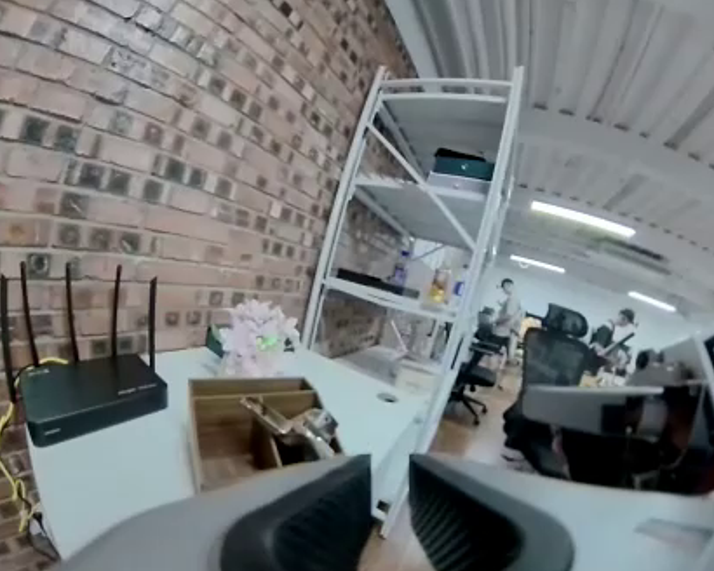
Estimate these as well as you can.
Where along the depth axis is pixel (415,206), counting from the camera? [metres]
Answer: 1.133
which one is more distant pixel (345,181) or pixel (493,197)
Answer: pixel (345,181)
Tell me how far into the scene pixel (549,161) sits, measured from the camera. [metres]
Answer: 2.367
